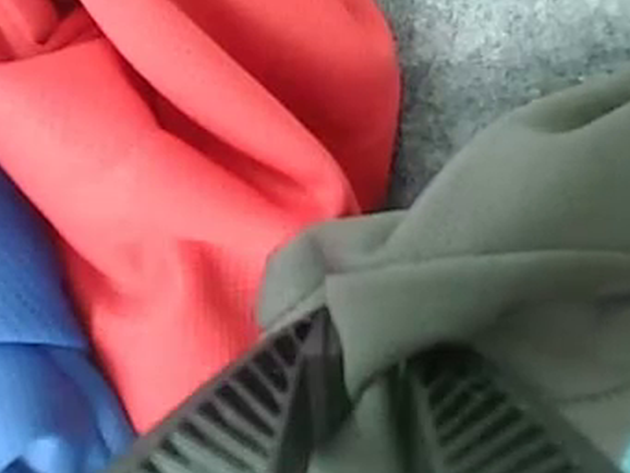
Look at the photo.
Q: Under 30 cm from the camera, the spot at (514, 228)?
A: Yes
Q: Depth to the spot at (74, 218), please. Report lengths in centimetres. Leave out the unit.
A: 12.8
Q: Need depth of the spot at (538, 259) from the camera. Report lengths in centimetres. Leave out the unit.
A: 12.5
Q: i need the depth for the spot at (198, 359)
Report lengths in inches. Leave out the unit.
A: 5.7
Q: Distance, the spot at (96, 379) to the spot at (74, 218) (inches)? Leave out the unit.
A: 1.2
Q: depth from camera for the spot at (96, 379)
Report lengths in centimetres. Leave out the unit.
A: 14.4
